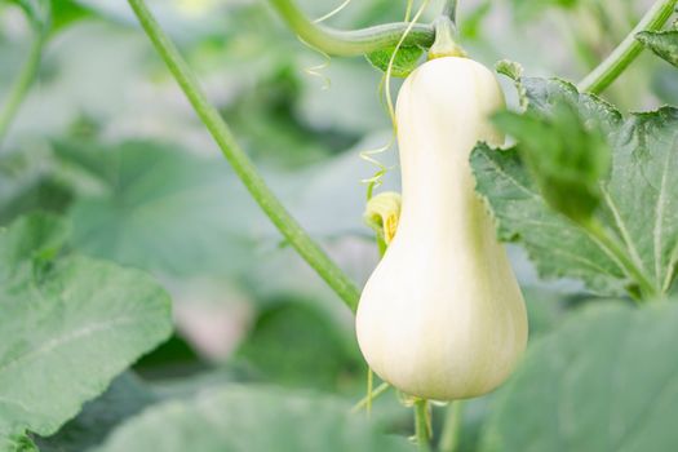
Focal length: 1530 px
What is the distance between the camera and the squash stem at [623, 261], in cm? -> 89.5
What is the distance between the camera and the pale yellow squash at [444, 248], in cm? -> 94.4
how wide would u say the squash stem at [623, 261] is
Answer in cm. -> 0.8
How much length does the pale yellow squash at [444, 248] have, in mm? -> 210
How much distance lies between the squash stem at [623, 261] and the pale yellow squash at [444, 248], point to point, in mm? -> 112
